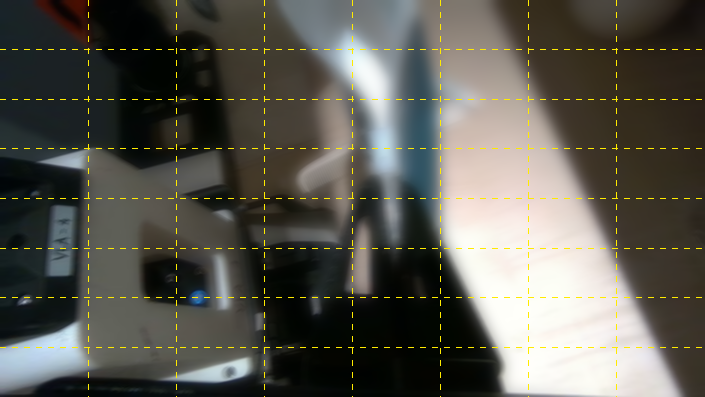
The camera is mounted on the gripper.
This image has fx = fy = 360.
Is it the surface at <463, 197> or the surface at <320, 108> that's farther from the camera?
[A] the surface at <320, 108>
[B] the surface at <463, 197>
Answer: [A]
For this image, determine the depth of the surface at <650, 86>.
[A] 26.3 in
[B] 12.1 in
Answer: [B]
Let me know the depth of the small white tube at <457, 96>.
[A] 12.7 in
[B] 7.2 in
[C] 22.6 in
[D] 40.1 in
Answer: [A]
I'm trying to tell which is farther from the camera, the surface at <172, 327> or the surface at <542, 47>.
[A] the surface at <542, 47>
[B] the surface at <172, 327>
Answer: [A]
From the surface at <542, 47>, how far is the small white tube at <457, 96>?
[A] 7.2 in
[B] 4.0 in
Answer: [B]
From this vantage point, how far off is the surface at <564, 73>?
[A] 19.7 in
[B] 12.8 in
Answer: [B]
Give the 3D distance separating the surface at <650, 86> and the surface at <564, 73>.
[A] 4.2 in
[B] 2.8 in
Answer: [B]
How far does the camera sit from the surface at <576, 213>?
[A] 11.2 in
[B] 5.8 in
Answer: [A]
